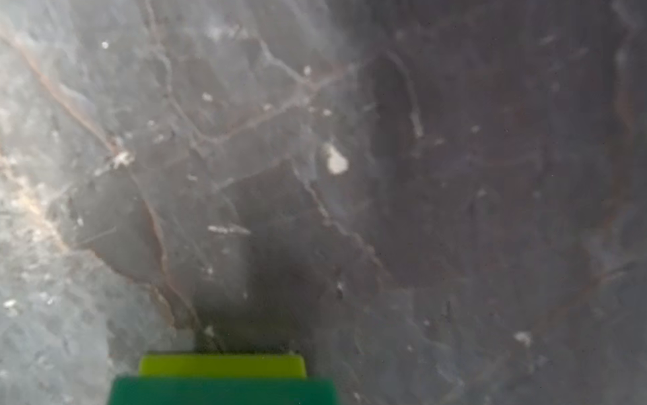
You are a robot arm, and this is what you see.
distance from camera to the spot at pixel (262, 218) ... 7.8 centimeters
nearest pick (the spot at pixel (46, 333), the spot at pixel (22, 69)) ... The spot at pixel (22, 69)
sensor-to-spot at pixel (615, 215) distance ... 9.8 centimeters
the spot at pixel (605, 320) to the spot at pixel (538, 265) dist ... 2.3 centimeters
deeper object, the spot at pixel (188, 298) vs the spot at pixel (605, 320) ... The spot at pixel (605, 320)
the spot at pixel (538, 265) distance from viewpoint ... 9.9 centimeters
